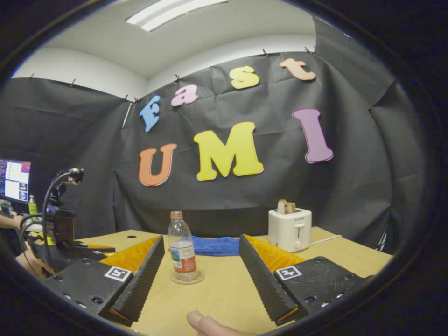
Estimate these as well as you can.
[request] how far away is the point at 102,135 from the camera in this shot
[reply] 96.8 centimeters.
[request] How far away does the point at 87,213 sit from the point where this was shot?
[reply] 73.4 centimeters.
[request] What's the depth to the point at 263,147?
[reply] 73.5 centimeters.
